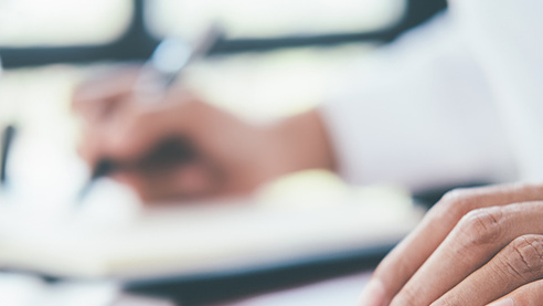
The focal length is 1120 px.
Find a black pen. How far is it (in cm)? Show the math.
Location: (156, 91)
Edges: (83, 199), (213, 24)
Size in the image = √((213 − 83)² + (199 − 24)²) = 218 px
Actual size ≈ 12.3 cm
Distance from the camera = focal length × actual size / size in the image = 1120 × 12.3 / 218 = 63.2 cm
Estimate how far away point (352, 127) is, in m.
0.635
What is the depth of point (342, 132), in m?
0.639
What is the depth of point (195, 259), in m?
0.380
